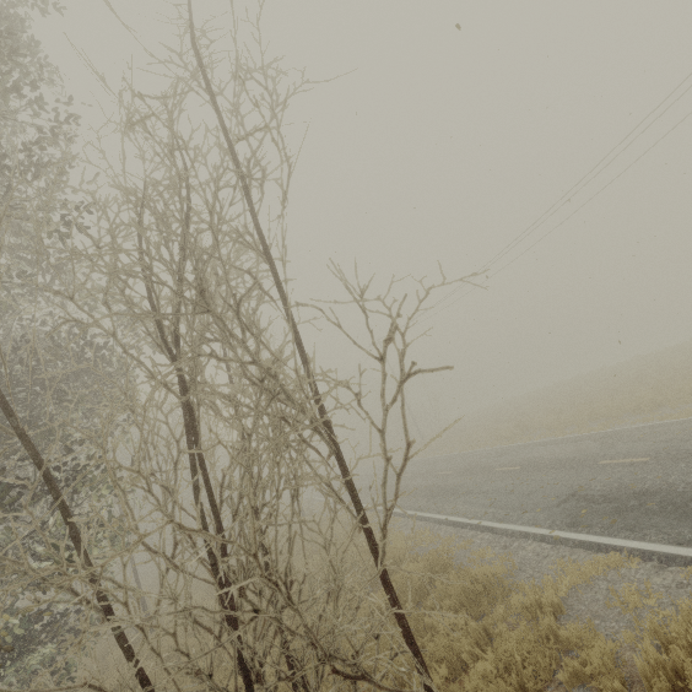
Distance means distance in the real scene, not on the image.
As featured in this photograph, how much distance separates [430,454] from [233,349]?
2794 centimetres

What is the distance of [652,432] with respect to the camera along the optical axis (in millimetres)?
12015

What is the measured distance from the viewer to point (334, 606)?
396 centimetres

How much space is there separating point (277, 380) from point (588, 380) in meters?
33.0

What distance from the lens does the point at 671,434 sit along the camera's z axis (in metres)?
11.0

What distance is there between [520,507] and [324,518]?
1454cm

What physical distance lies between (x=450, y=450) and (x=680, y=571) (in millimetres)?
21881

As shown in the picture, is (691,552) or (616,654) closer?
(616,654)

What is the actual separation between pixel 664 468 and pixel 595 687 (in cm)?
628

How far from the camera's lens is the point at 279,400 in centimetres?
496

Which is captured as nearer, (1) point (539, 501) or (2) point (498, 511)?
(1) point (539, 501)

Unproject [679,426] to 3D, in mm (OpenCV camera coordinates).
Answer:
(9900, 2377, 11537)

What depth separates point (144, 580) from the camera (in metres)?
27.7

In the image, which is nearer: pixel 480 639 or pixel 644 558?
pixel 480 639

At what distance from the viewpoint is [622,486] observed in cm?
904

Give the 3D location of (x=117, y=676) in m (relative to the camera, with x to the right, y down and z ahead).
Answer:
(-5.99, 8.66, 10.68)

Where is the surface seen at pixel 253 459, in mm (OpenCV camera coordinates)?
(-746, 914, 3219)

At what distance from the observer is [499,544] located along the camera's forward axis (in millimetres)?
9555

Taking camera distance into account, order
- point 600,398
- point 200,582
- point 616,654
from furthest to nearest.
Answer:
point 600,398, point 200,582, point 616,654

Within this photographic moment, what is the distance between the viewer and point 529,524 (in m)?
9.50

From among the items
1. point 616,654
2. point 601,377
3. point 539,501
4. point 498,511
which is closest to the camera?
point 616,654
